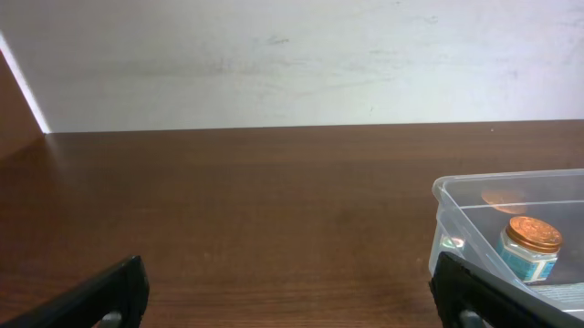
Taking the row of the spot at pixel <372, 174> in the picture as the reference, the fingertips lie below it.
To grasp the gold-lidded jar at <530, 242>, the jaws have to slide right.
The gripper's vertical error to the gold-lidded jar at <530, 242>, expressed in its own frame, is 10.2 centimeters down.
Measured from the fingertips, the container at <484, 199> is 24.6 centimeters away.
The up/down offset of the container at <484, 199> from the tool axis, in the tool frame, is 7.4 centimeters down.
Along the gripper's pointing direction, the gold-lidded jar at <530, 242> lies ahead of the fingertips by 13.0 centimeters.
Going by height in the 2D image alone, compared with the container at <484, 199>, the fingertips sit lower.
